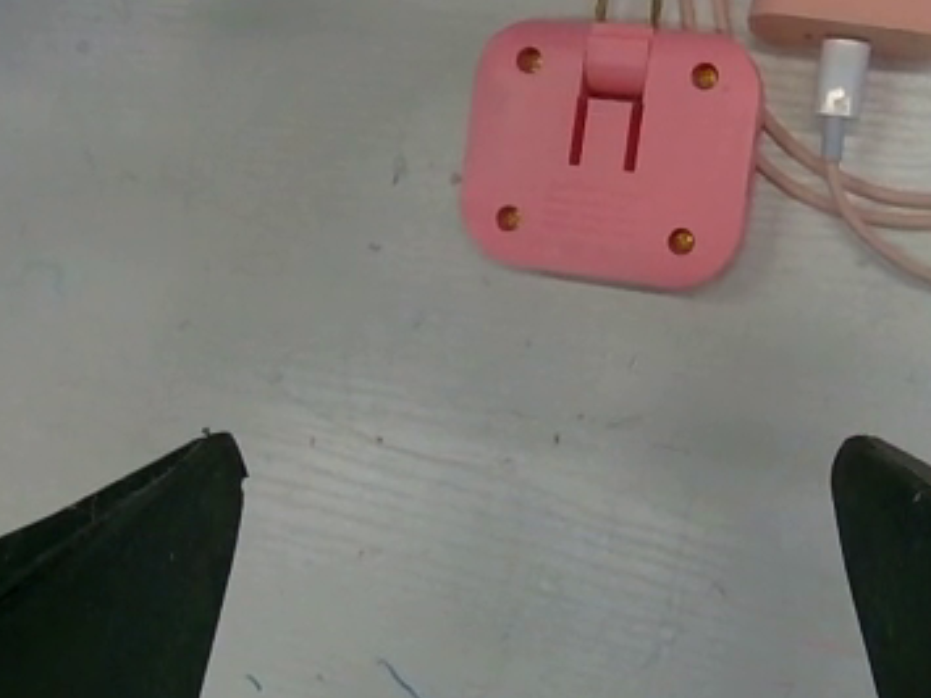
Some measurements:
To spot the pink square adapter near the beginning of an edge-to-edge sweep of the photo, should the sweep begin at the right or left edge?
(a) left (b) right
b
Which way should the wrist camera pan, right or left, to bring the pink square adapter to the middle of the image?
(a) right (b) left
a
